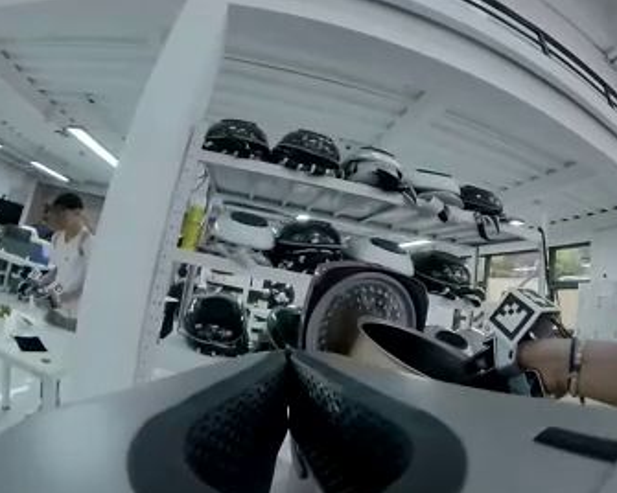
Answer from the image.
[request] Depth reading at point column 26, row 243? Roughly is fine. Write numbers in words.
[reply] Three hundred thirty-three centimetres
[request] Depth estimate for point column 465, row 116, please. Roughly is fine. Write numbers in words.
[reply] Two hundred seven centimetres
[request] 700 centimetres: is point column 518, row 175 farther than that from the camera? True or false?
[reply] False
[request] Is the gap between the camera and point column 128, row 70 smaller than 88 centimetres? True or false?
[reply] False
